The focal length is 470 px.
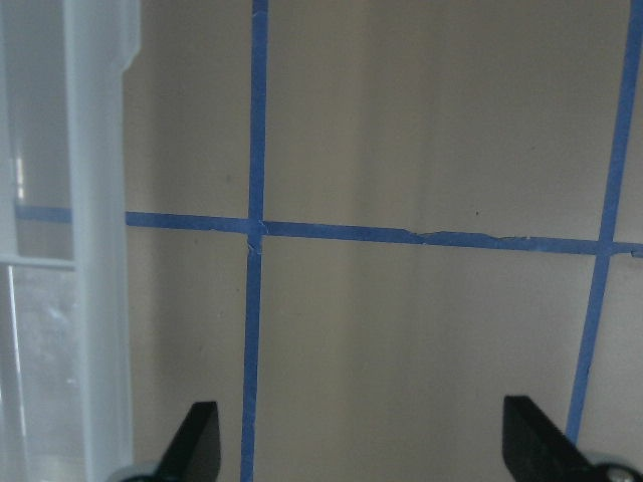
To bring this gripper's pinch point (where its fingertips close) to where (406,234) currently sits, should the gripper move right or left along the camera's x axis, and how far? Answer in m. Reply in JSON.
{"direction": "right", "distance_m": 0.045}

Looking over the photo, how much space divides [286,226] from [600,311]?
0.748ft

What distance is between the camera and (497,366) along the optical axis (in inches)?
13.27

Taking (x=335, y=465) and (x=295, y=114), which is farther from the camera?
(x=335, y=465)

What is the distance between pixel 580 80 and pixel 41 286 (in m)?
0.39

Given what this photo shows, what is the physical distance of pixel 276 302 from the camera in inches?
13.05

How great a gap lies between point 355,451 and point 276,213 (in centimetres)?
19.0

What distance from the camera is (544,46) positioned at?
11.59 inches

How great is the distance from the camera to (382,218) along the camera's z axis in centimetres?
31.8

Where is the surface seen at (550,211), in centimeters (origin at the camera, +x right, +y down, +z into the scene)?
(15.2, -2.0, 31.5)

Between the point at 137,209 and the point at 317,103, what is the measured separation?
14.2cm

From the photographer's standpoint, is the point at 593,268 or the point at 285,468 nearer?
the point at 593,268

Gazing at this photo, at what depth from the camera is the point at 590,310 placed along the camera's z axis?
1.075 ft

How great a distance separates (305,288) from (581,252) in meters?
0.19

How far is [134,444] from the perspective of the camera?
356 millimetres

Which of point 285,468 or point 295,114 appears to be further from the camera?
point 285,468

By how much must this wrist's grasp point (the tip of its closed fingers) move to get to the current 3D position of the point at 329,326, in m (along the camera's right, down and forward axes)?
(-0.008, 0.004, 0.174)

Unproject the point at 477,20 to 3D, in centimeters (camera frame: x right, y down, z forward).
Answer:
(9.7, -13.8, 29.2)

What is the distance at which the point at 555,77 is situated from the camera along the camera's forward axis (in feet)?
0.98

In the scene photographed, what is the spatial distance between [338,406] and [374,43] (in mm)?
253

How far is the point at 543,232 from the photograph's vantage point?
1.042 ft

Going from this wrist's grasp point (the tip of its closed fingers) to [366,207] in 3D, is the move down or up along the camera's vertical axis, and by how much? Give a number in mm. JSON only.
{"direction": "up", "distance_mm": 80}

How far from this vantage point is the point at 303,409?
1.139ft

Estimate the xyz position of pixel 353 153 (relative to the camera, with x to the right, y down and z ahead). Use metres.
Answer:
(0.020, -0.058, 0.310)

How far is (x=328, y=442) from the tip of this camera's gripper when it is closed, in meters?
0.21
